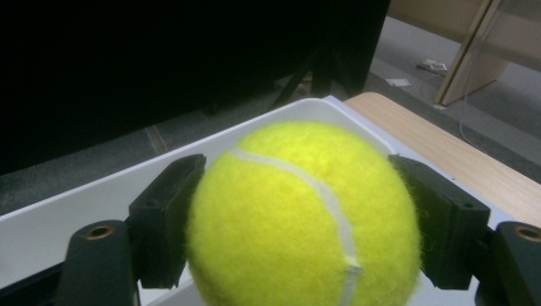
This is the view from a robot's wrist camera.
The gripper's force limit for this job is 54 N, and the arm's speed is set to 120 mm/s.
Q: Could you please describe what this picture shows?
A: A fuzzy yellow-green tennis ball is held between two black gripper fingers, with a white tray behind it and a wooden surface and grey floor in the background.
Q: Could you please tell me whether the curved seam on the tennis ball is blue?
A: No, the seam is white.
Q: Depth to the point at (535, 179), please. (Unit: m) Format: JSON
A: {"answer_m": 1.134}
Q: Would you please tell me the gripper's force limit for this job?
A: The gripper's force limit is 54 N.
